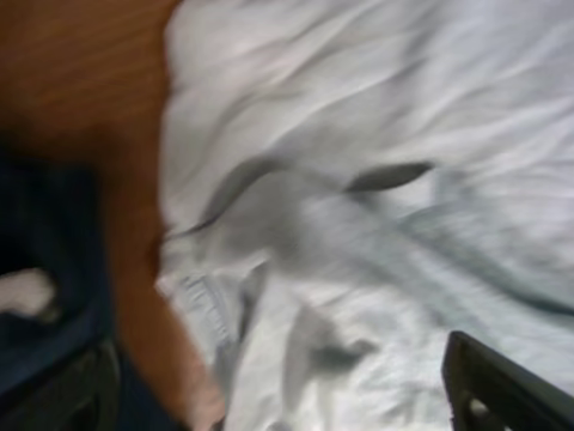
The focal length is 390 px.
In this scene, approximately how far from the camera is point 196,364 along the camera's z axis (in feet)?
0.659

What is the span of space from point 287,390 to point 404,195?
4.33 inches

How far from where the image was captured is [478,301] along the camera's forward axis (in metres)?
0.173

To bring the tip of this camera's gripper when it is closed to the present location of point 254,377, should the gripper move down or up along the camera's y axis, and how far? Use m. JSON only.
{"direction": "down", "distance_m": 0.046}

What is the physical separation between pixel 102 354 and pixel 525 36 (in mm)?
184

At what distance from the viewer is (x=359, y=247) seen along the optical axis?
178 millimetres

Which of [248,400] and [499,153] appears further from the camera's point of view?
[248,400]

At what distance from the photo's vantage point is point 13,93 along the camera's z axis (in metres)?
0.196

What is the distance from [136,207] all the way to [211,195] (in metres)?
0.042

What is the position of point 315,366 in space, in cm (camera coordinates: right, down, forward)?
(1.4, 7.3, 18.8)

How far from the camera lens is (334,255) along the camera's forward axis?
0.180 m

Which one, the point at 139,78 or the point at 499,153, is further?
the point at 139,78

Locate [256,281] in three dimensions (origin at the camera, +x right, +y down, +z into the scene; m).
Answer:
(-0.015, 0.032, 0.185)

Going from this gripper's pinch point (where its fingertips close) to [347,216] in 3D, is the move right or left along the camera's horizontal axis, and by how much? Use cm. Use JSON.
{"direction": "right", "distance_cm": 2.9}

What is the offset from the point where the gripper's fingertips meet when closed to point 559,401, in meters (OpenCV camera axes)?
(0.046, -0.004, -0.033)

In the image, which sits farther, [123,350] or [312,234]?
[123,350]

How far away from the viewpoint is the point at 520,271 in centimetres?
16.8

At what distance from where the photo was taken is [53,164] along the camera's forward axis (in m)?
0.198

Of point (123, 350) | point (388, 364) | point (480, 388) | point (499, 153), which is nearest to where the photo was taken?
point (480, 388)

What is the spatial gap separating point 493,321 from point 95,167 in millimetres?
203

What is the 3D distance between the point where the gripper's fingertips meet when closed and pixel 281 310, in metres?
0.092

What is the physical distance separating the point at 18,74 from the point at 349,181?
17.5cm

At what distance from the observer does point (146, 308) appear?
0.201 m

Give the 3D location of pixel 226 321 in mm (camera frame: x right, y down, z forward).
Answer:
(-30, 52, 189)

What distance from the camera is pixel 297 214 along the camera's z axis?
0.591ft

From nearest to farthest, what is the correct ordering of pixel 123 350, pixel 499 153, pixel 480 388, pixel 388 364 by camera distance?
pixel 480 388
pixel 499 153
pixel 388 364
pixel 123 350

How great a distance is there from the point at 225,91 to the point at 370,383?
0.153m
